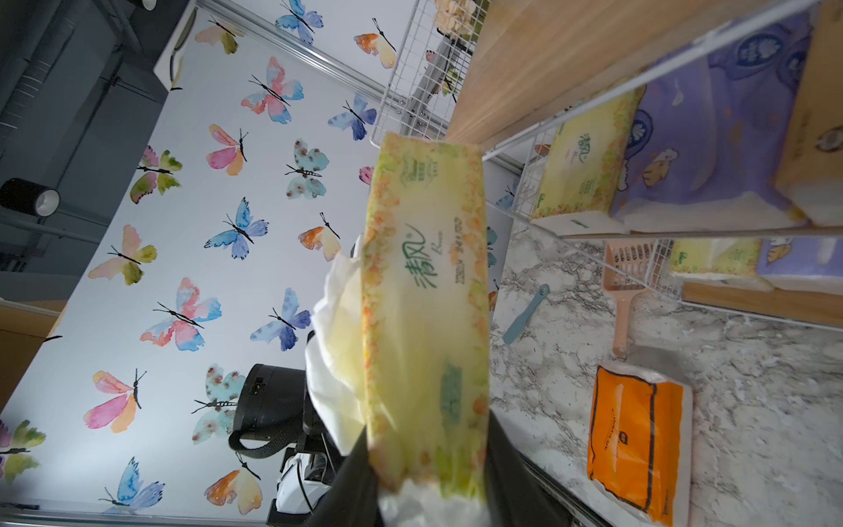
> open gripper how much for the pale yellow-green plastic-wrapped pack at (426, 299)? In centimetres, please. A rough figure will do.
3
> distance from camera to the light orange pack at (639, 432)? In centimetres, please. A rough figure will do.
37
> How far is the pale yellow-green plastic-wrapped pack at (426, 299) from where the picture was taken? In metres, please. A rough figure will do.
0.08
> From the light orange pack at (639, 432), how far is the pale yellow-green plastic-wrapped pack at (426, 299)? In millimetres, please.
433
